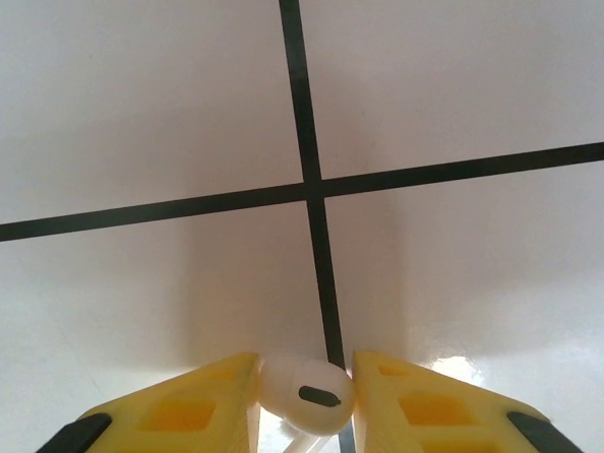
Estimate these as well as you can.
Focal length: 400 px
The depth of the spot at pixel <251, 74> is 82 mm.
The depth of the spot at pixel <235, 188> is 88 mm.
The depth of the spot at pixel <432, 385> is 72 mm.
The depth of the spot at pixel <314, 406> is 84 mm.
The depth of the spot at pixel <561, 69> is 82 mm.
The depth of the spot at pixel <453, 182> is 88 mm.
